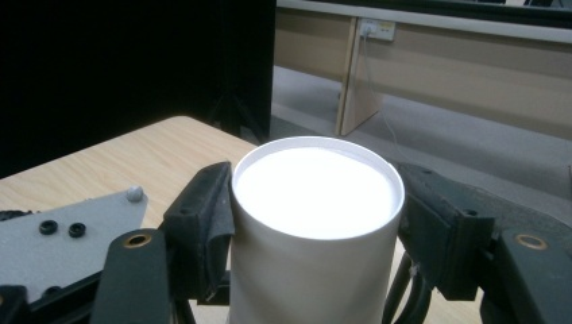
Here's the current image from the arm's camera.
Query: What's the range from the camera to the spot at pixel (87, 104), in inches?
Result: Its depth is about 39.9 in.
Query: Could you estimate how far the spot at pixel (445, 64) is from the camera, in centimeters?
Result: Maybe 120.5 cm.
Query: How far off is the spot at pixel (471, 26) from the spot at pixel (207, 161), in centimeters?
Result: 116.0 cm
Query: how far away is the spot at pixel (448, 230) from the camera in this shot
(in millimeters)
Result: The spot at pixel (448, 230) sits about 66 mm away.
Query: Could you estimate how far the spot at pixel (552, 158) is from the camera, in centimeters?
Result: Approximately 154.0 cm.
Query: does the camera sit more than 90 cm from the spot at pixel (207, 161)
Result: Nope.
